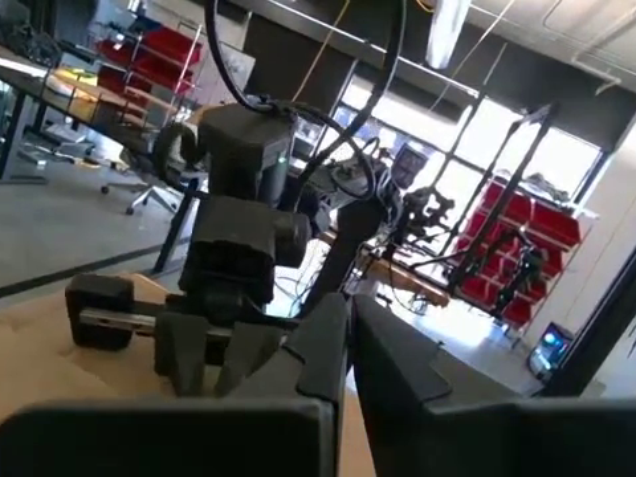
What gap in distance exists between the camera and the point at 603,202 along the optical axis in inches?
144.87

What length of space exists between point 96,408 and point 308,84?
14.242 ft

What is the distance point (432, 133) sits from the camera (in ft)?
13.310

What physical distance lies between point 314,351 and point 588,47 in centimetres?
435.8

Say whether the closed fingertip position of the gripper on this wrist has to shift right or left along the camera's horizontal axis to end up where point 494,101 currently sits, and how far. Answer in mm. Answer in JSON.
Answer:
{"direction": "right", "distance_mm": 1594}

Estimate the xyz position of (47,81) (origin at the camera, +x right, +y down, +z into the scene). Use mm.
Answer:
(-1662, -962, 2589)

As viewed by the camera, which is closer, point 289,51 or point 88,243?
point 88,243

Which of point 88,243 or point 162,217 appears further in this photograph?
point 162,217

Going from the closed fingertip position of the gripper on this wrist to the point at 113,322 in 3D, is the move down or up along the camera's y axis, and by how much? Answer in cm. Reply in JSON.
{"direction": "down", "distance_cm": 3.2}

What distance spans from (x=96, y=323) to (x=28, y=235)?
8.785 feet

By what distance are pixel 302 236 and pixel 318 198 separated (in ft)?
0.401

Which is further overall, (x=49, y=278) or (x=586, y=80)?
(x=586, y=80)

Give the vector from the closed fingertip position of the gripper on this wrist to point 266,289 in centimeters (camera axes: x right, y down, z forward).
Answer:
(-4.1, 1.3, 16.5)

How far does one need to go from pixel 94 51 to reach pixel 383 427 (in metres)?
4.602

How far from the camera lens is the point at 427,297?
2.003 meters

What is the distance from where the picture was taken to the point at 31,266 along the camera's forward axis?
2.183 meters

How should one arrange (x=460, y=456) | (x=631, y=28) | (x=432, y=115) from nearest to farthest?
(x=460, y=456)
(x=631, y=28)
(x=432, y=115)

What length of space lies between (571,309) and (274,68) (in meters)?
3.514

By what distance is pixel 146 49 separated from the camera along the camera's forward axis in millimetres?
3930

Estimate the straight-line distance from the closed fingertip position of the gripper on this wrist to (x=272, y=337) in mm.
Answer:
166

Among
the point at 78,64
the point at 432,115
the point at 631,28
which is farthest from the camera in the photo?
the point at 432,115

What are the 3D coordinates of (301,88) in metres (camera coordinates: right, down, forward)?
(-0.163, -1.446, 4.132)

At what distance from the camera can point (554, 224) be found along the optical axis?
3648mm

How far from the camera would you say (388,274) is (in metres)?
2.013

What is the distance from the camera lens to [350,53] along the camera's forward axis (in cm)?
399.5

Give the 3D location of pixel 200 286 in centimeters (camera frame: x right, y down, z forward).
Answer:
(-7.5, 3.1, 27.1)

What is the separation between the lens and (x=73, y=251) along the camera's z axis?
2.521 meters
